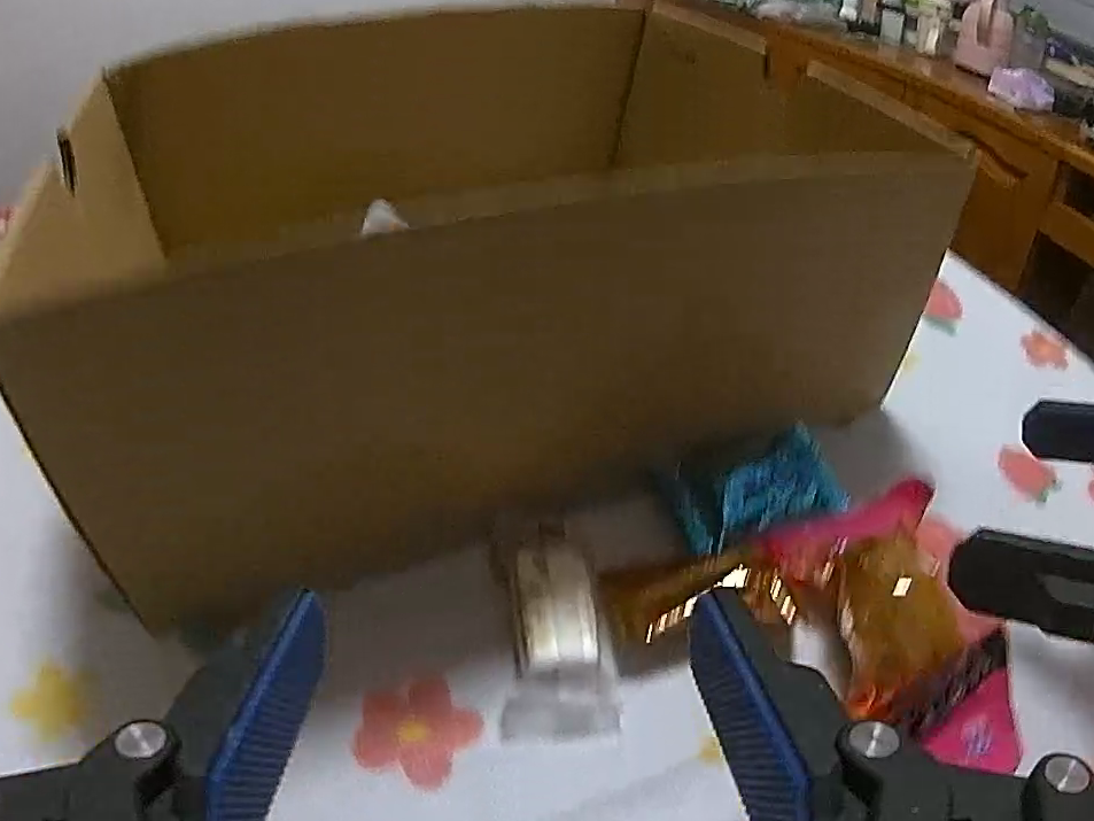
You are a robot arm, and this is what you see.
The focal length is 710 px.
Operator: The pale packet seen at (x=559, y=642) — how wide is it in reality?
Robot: About 2.7 centimeters across.
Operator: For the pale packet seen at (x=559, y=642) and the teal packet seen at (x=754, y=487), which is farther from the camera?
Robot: My answer is the teal packet.
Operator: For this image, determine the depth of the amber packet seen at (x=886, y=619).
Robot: Around 17.4 centimeters.
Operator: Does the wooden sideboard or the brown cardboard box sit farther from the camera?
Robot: The wooden sideboard is the more distant one.
